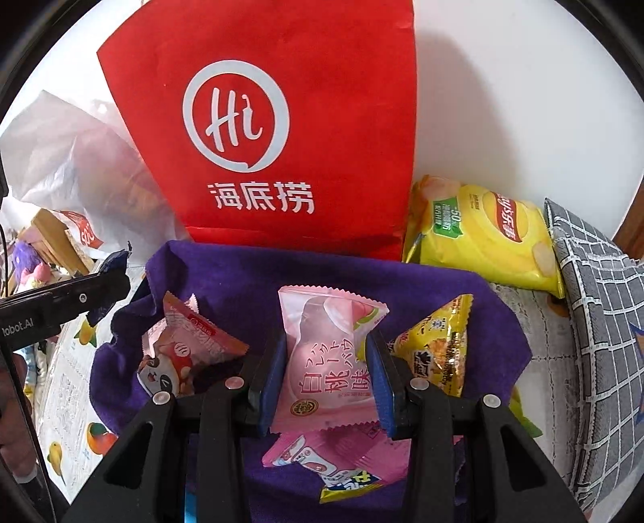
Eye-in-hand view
When the pink packet at [328, 362] and the purple cloth at [225, 290] are compared by distance to the camera, the closer is the pink packet.
The distance between the lens and the point at [478, 444] is 5.0 cm.
Of the point at [181, 326] and the point at [273, 132], nearest the camera position is the point at [273, 132].
Relative to the camera, the point at [146, 122] sits at a depth of 13.0 cm.
Measured from the camera, the point at [175, 122] is 13.0 cm away.
